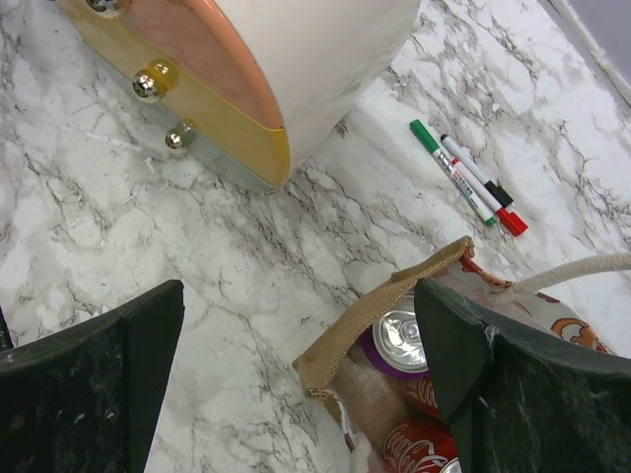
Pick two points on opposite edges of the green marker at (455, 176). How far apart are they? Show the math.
Actual size ≈ 14.1 cm
Edge pixels: (412, 122), (493, 224)
Size in pixels = √((493 - 412)² + (224 - 122)²) = 130 px
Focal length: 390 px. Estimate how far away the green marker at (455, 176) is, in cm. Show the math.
Distance from the camera = focal length × actual size / size in pixels = 390 × 14.1 / 130 = 42.3 cm
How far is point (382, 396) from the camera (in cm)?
35.4
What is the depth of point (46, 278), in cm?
36.7
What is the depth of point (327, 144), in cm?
42.3
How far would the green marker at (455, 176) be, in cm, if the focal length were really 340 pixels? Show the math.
Distance from the camera = focal length × actual size / size in pixels = 340 × 14.1 / 130 = 36.9 cm
